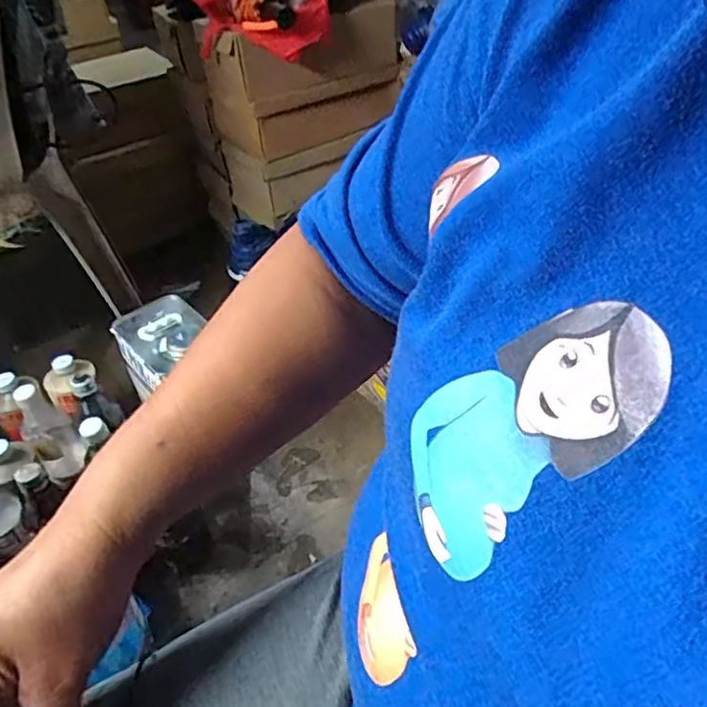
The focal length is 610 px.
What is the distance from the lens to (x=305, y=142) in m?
1.075

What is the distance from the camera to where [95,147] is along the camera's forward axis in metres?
1.215

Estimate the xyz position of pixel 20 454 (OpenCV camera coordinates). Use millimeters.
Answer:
(-440, 133, 820)

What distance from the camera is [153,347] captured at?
0.850 metres

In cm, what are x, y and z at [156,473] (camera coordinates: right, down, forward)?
(-9.4, 5.7, 29.3)

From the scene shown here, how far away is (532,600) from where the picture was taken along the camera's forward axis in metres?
0.153

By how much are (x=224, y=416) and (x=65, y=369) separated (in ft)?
2.378

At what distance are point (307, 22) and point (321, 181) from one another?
28.0 cm

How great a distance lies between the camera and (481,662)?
164 millimetres

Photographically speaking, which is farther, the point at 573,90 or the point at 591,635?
the point at 573,90

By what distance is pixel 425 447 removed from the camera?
0.615 ft

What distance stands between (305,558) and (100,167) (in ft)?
2.971

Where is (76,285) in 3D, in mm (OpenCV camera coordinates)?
(-558, -139, 1240)

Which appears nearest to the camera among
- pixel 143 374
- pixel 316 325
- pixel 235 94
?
pixel 316 325

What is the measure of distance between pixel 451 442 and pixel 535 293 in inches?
1.97

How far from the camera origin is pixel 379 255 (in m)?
0.297

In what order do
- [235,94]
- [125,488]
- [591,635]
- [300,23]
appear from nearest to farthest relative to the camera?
[591,635] < [125,488] < [300,23] < [235,94]

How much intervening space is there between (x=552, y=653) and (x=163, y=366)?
0.737 meters

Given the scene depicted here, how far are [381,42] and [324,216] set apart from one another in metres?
0.911

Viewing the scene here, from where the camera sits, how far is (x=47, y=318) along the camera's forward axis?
1228 mm

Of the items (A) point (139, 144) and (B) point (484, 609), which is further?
(A) point (139, 144)

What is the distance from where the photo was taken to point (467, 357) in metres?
0.183

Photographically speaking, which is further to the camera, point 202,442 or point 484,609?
point 202,442
